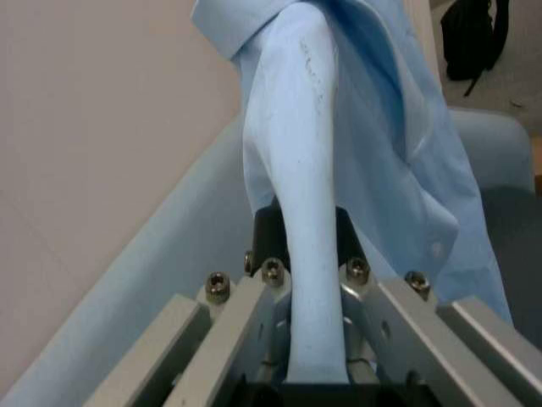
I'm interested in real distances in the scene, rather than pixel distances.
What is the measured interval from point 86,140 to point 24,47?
0.488 feet

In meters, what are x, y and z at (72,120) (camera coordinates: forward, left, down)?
(0.547, 0.395, -0.128)

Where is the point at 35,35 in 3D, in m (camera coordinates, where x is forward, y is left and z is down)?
(0.502, 0.431, -0.235)

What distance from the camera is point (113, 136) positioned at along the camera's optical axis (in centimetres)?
61.0

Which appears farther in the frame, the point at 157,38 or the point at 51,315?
the point at 157,38

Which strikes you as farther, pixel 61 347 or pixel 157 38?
pixel 157 38

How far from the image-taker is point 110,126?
1.982 ft

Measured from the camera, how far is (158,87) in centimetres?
70.1

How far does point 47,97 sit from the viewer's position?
0.515 meters

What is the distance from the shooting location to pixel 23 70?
19.20 inches

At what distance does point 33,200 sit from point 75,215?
0.228ft

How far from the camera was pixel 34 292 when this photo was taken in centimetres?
48.6

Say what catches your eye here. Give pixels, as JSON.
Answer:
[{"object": "blue cloth", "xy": [373, 161]}]

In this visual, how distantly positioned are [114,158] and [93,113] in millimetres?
80

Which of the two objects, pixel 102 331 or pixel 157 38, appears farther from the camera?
pixel 157 38

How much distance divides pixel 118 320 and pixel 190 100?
1.531 feet

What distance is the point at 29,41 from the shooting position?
0.495 meters

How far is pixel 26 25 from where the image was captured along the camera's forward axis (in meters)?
0.493
